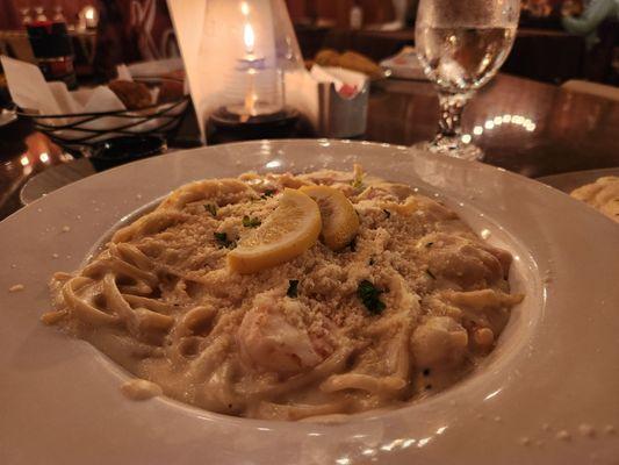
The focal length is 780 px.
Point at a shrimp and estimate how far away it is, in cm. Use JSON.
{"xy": [278, 337], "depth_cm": 33.7}
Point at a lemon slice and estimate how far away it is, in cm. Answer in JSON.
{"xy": [279, 235], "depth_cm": 36.8}
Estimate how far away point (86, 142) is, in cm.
52.0
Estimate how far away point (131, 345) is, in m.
0.350
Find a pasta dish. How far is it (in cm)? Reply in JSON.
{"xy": [293, 294], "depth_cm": 35.9}
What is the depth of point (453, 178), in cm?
45.9
